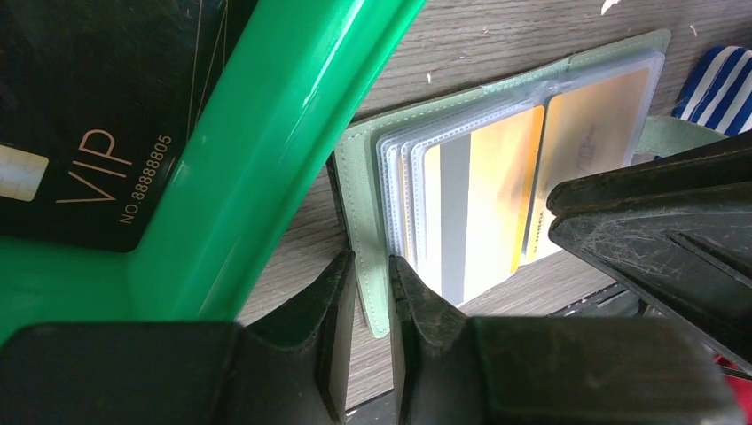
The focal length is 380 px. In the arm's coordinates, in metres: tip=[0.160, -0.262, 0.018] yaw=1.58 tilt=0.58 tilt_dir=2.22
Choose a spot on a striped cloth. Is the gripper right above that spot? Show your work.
Striped cloth: pixel (714, 99)
Going straight down, the gripper lands at: (369, 260)
Gap right in the image ≈ 0.186 m
Gap up in the image ≈ 0.044 m
Image right, in the arm's axes = (cos(yaw), sin(yaw)) = (cos(1.58), sin(1.58)) = (-0.009, 1.000)
Image up, in the arm's axes = (-sin(yaw), cos(yaw)) = (-1.000, -0.009)
Move = gap right × image right + gap up × image up = 0.186 × (-0.009, 1.000) + 0.044 × (-1.000, -0.009) = (-0.046, 0.186) m
New position = tip + move = (0.160, -0.262) + (-0.046, 0.186) = (0.114, -0.076) m
Distance to move = √((-0.046)² + 0.186²) = 0.192 m
Lined up (within 0.02 m)? 0.192 ≥ 0.02, so no
